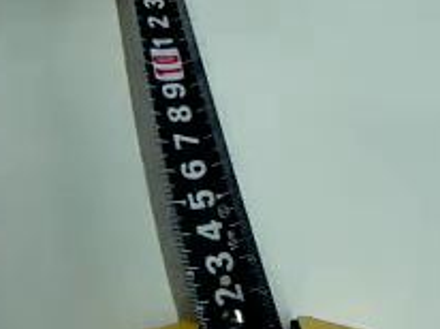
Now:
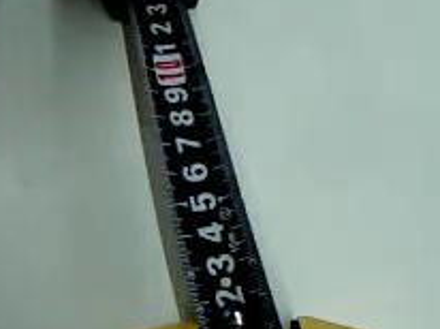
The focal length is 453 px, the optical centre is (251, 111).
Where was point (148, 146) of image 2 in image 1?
[128, 34]
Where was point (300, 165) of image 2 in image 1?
[263, 52]
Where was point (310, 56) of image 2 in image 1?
out of view
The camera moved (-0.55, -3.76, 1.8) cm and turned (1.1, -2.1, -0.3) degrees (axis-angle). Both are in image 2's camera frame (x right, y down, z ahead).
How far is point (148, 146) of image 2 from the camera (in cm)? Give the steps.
In image 1: (128, 34)
Lens distortion: small
Corrected for the turn = (128, 34) rotated by (-1.1, 2.1, 0.3) degrees = (146, 43)
Disparity in y = 43 - 146 = -103 px
Pixels from centre = 43 - 111 = -68 px
Depth = (focal length · move down - pixels from centre · move ahead) / disparity = (453 · (-3.76) - (-68) · 1.8) / (-103) = (-1703.28 - (-122.4)) / (-103) = -1580.88 / (-103) = 15.3 cm
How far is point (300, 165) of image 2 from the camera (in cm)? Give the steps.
In image 1: (263, 52)
Lens distortion: small
Corrected for the turn = (263, 52) rotated by (-1.1, 2.1, 0.3) degrees = (280, 61)
Disparity in y = 61 - 165 = -104 px
Pixels from centre = 61 - 111 = -50 px
Depth = (focal length · move down - pixels from centre · move ahead) / disparity = (453 · (-3.76) - (-50) · 1.8) / (-104) = (-1703.28 - (-90)) / (-104) = -1613.28 / (-104) = 15.5 cm
